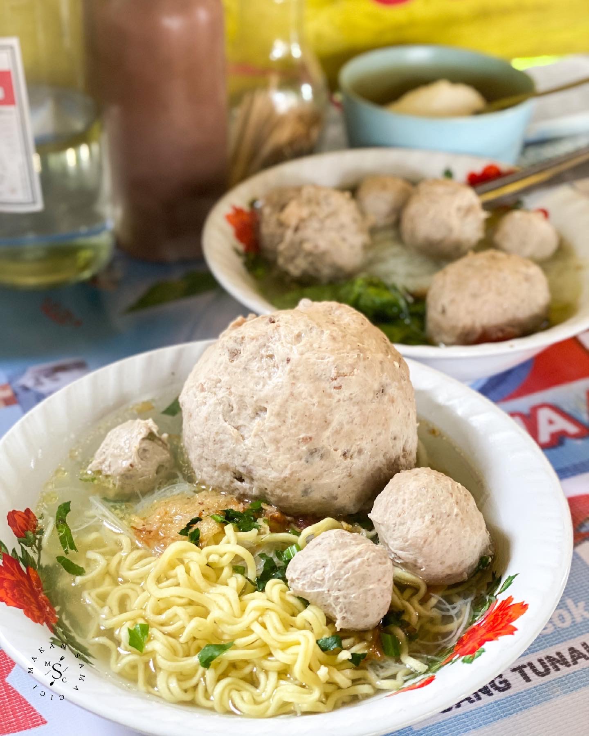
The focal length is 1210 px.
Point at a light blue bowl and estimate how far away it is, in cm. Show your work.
Pixel: (434, 132)
Edge pixels: (339, 87), (531, 113)
Size in pixels = √((531 − 339)² + (113 − 87)²) = 194 px
Actual size ≈ 11.4 cm
Distance = focal length × actual size / size in pixels = 1210 × 11.4 / 194 = 71.1 cm
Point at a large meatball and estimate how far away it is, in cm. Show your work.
Pixel: (301, 410)
Edge pixels: (184, 410), (414, 410)
Size in pixels = 414 − 184 = 230 px
Actual size ≈ 8.3 cm
Distance = focal length × actual size / size in pixels = 1210 × 8.3 / 230 = 43.7 cm
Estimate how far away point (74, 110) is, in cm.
60.5
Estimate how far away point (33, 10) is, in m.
0.58
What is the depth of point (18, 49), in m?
0.56
